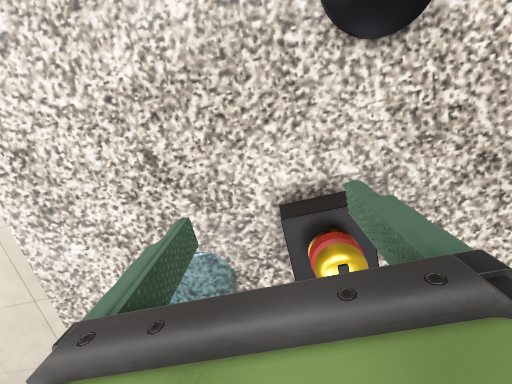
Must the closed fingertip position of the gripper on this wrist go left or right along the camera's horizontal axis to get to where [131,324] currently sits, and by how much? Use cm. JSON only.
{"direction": "left", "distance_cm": 4.3}

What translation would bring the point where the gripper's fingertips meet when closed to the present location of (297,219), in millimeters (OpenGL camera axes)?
(38, -14, -105)

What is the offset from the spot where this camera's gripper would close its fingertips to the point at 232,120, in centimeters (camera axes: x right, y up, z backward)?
(-3.7, 10.2, -12.4)

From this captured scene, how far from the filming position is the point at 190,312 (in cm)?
7.1

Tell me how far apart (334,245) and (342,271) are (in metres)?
0.03

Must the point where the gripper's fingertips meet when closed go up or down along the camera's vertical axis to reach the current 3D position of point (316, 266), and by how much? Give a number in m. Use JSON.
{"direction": "down", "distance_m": 0.058}

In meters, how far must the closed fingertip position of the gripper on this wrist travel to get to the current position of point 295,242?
0.13

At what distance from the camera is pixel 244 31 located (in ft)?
0.92

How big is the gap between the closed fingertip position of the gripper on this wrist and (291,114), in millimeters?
164

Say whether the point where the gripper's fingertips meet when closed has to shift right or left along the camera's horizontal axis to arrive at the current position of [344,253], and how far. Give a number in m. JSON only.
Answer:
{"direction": "right", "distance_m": 0.076}

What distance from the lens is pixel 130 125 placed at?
31.6cm

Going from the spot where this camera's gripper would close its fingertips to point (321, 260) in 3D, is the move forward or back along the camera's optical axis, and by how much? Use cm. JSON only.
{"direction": "forward", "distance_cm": 7.1}

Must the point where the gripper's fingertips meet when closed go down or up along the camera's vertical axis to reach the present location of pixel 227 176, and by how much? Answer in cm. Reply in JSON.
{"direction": "up", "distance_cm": 3.7}

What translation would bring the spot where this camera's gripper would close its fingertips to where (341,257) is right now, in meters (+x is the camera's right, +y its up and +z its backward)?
(0.073, -0.046, -0.062)

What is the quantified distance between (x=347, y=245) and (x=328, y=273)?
0.111 feet

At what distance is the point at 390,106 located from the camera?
11.68 inches

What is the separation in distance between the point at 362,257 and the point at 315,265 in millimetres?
46

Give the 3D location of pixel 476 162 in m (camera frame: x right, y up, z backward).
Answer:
(0.265, 0.035, -0.311)

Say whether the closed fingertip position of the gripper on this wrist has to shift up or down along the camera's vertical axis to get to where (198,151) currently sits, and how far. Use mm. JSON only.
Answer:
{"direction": "up", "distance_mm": 67}

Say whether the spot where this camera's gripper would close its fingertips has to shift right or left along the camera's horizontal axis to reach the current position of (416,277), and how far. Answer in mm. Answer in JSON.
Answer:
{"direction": "right", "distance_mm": 31}
